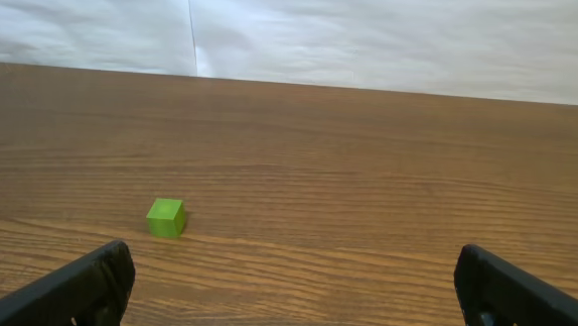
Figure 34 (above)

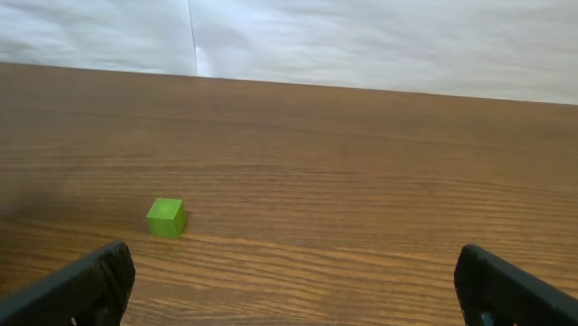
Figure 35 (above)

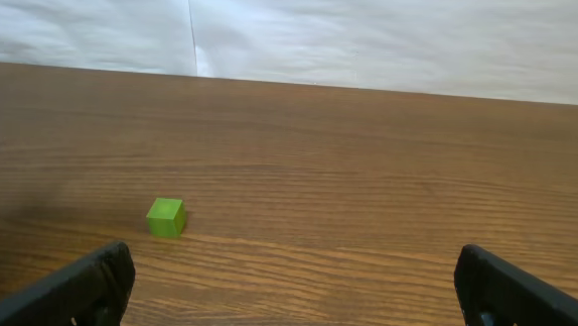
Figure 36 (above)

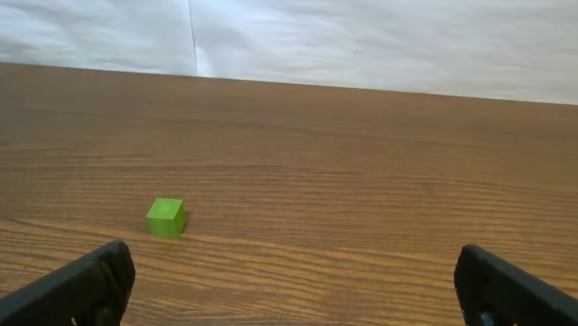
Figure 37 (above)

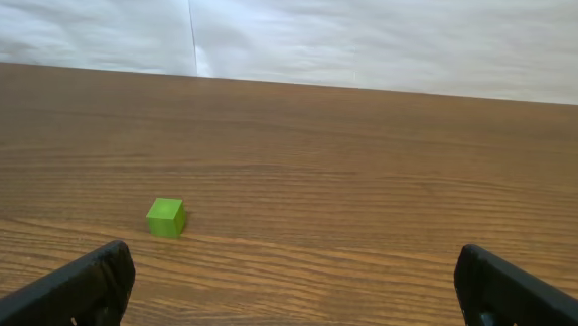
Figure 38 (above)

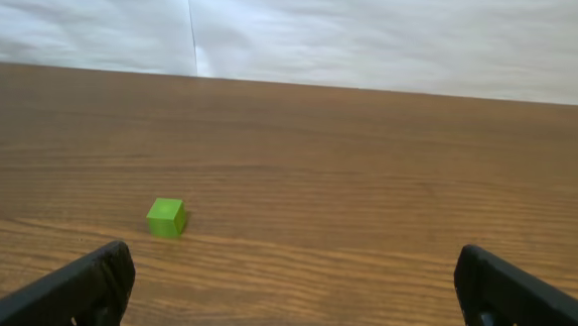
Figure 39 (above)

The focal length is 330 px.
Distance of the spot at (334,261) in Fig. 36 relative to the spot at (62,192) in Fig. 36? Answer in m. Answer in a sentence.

The distance is about 0.307 meters.

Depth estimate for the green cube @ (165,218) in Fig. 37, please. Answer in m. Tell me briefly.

Approximately 0.312 meters.

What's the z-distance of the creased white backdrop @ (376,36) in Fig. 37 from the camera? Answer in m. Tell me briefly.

Maybe 0.579 meters.

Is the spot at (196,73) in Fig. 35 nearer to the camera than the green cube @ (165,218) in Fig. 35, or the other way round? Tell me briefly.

Looks like the green cube @ (165,218) in Fig. 35.

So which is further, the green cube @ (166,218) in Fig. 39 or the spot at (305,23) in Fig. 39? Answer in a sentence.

The spot at (305,23) in Fig. 39 is further.

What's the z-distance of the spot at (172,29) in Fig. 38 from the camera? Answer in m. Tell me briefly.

Looks like 0.603 meters.

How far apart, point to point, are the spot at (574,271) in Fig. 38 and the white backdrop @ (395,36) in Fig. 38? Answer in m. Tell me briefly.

0.430 meters

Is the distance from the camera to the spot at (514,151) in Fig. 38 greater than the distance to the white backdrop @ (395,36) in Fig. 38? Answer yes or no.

no

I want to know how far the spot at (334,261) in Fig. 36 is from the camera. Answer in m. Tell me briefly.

Approximately 0.308 meters.

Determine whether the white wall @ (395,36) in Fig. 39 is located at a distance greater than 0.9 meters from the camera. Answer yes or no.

no

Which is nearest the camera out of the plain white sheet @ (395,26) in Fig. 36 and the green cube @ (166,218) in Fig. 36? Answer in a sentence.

The green cube is nearer.

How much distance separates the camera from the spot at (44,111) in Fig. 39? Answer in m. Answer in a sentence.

The spot at (44,111) in Fig. 39 sits about 0.513 meters away.

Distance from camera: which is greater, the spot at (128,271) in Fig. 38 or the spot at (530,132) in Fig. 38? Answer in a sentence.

The spot at (530,132) in Fig. 38 is further away.

